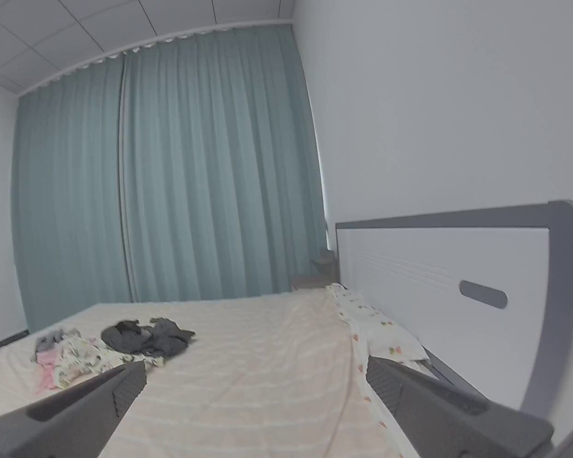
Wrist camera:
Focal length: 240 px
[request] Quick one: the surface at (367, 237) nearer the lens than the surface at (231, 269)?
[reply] Yes
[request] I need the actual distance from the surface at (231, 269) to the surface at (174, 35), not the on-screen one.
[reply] 7.8 ft
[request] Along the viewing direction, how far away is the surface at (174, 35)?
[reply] 6.0 ft
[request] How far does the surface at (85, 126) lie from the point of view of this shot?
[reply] 5.6 ft
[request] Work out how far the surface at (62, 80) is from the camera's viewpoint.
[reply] 5.5 ft
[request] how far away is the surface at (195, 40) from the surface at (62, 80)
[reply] 5.2 ft
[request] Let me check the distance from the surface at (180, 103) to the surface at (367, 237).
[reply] 6.2 ft
